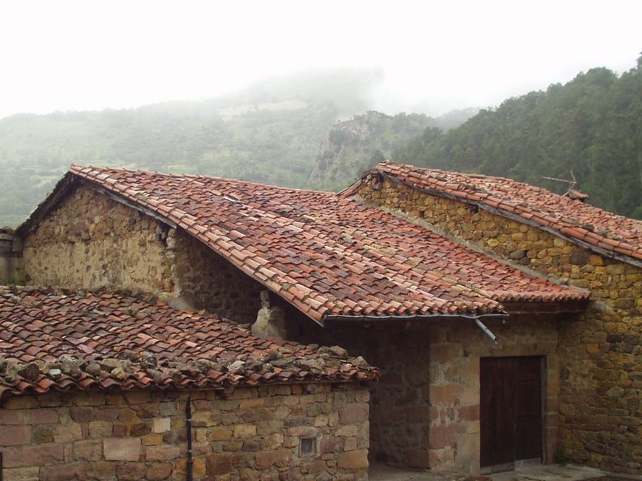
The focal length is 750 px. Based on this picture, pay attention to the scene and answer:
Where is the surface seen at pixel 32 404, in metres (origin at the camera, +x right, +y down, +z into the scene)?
(-2.66, 1.52, 6.89)

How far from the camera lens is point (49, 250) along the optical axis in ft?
46.7

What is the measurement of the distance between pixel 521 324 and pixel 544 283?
932 millimetres

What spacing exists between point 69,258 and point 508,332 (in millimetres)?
7782

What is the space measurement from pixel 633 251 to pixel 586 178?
18.9m

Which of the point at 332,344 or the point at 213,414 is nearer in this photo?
the point at 213,414

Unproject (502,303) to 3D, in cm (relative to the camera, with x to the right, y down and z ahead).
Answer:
(272, 94, 1146)

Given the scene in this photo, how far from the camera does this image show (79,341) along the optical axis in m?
8.46

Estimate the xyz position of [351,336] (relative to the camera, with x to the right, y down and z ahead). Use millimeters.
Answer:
(471, 1501, 11818)

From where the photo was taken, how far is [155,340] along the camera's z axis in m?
8.99

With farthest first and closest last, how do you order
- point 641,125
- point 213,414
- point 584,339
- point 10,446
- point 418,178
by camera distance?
point 641,125, point 418,178, point 584,339, point 213,414, point 10,446

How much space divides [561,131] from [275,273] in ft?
81.4

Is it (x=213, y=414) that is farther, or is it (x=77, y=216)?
(x=77, y=216)

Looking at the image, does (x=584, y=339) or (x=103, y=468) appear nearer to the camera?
(x=103, y=468)

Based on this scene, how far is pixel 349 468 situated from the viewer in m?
8.85

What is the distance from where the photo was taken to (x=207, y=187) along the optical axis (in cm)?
1347

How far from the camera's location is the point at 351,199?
16.7m

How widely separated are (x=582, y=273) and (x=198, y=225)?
259 inches

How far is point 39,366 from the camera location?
709 cm

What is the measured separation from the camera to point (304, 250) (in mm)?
11070

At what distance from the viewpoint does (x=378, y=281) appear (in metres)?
10.6

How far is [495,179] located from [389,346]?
6.96 m

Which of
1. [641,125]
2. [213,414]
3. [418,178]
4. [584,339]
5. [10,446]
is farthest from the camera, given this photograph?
[641,125]
